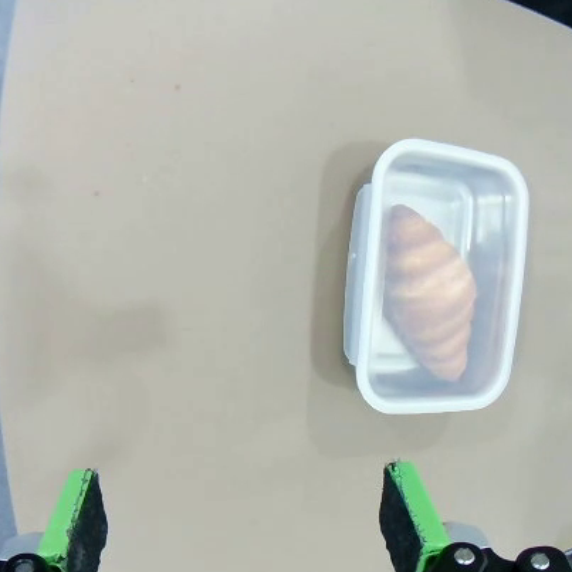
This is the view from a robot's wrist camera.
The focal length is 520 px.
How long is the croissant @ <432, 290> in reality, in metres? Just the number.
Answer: 0.122
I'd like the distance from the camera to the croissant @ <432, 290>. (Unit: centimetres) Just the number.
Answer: 41.4
